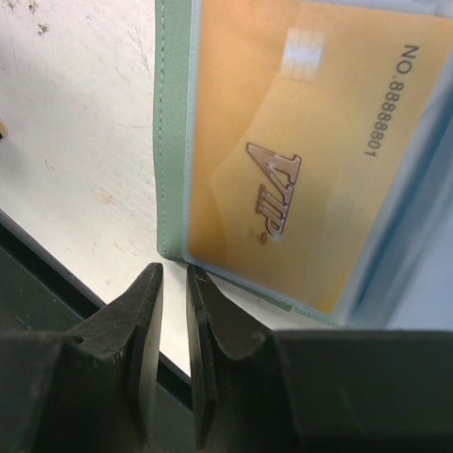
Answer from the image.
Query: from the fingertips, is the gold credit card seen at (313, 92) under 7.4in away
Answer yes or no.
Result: yes
